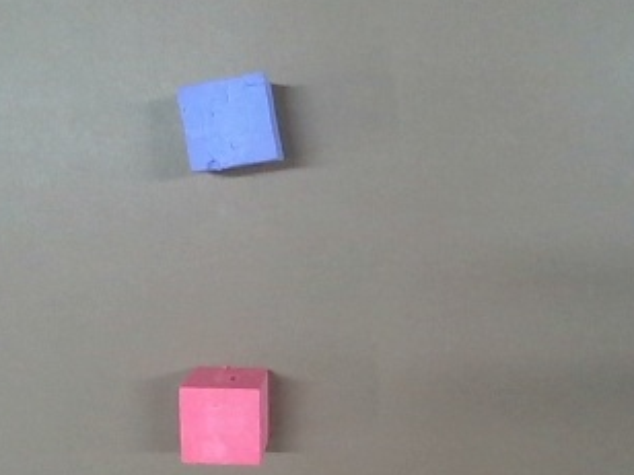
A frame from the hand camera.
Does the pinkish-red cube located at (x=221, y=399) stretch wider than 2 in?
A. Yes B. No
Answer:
A
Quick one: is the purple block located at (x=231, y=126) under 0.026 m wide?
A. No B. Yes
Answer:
A
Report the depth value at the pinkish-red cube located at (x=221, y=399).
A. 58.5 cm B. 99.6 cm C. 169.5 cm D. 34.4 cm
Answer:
A
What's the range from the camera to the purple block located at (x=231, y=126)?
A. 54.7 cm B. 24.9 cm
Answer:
A
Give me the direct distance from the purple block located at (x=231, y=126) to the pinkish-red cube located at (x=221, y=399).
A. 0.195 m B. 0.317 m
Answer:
A
